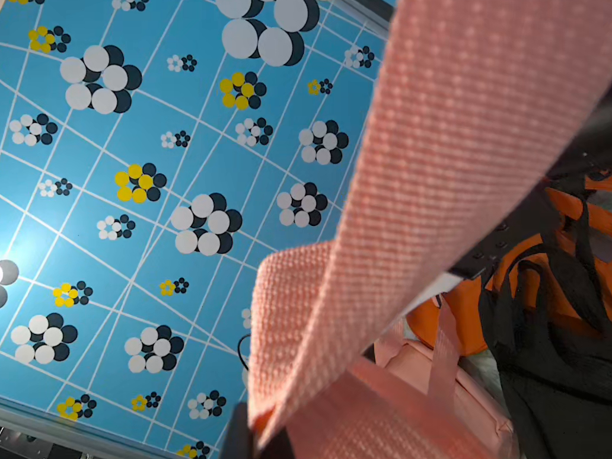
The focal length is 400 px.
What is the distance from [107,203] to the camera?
758 mm

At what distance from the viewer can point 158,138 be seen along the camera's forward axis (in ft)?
2.557

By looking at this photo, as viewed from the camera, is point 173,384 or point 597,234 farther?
point 173,384

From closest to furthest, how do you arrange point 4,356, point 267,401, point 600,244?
point 267,401
point 600,244
point 4,356

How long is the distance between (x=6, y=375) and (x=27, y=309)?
13.1 cm

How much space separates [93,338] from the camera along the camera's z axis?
2.573ft

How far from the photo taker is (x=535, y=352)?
21.88 inches

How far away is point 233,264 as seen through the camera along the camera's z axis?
0.884m

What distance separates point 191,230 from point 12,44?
19.16 inches

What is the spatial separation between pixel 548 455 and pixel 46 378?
832mm

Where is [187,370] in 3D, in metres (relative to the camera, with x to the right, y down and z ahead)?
(-0.266, 0.291, 0.875)

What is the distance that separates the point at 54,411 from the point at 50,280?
25.8cm

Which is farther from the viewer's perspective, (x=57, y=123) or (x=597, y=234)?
(x=57, y=123)

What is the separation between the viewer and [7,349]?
72.0cm

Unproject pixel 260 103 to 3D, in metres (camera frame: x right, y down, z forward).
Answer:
(-0.103, -0.260, 0.853)

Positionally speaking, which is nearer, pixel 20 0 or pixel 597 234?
pixel 597 234

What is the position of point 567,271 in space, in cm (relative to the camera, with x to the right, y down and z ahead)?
(30.7, 4.5, 54.7)

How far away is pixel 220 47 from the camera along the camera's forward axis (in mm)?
801

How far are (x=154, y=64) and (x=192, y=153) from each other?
0.188 m

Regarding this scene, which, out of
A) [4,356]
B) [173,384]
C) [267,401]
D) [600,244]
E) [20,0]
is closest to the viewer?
[267,401]

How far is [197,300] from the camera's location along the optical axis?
0.863 metres

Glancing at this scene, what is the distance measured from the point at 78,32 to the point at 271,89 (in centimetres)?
40.8

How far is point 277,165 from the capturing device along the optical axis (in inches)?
35.01
